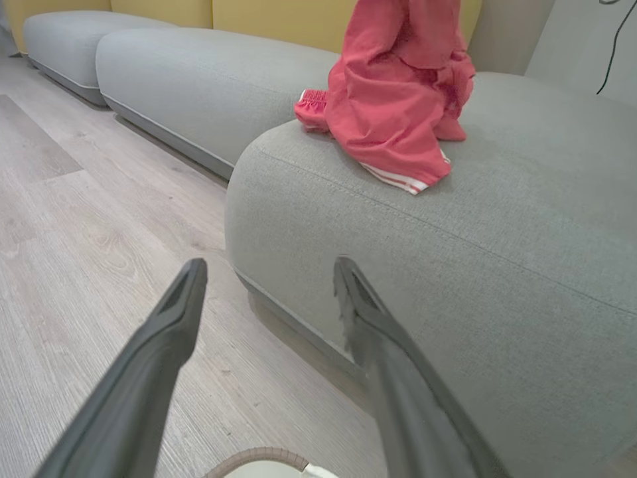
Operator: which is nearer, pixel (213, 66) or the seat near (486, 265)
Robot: The seat near (486, 265) sits closer.
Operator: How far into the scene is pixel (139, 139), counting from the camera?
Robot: Depth: 122.3 centimeters.
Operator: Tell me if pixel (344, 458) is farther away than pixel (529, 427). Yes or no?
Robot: Yes.
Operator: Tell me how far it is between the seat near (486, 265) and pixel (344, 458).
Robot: The distance is about 34.5 centimeters.
